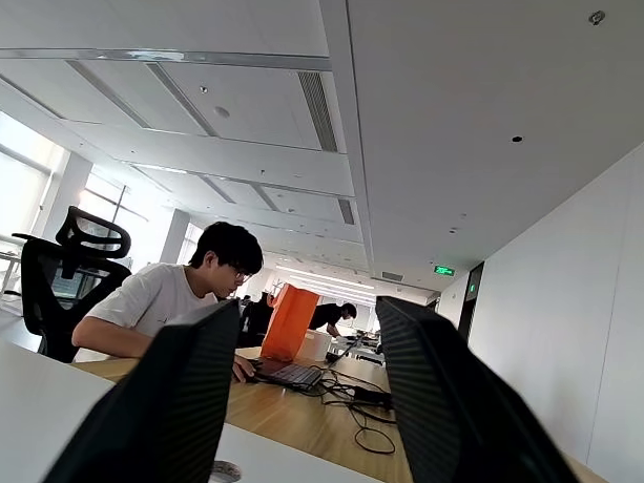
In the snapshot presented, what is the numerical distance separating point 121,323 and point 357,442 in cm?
70.3

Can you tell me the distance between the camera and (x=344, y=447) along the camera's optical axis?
1.769 ft

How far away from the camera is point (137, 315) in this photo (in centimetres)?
90.1

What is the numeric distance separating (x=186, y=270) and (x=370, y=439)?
76.5 centimetres

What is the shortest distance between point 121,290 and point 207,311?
0.996 metres

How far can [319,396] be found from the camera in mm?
806

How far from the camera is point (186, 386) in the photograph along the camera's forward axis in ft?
0.205

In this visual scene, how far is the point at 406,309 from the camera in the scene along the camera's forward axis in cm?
7.8

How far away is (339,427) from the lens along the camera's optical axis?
62.2cm

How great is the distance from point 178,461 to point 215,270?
103.6 centimetres

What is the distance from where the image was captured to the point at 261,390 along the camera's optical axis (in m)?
0.762

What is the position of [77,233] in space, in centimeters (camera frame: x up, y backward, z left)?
(2.8, -119.1, 90.9)

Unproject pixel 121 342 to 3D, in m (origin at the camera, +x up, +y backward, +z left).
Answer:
(-0.266, -0.817, 0.525)

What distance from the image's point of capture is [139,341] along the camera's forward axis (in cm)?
83.3

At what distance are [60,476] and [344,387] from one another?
0.957 meters

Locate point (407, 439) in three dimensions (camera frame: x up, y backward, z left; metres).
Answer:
(-0.049, -0.075, -0.021)

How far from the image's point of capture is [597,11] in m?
1.150
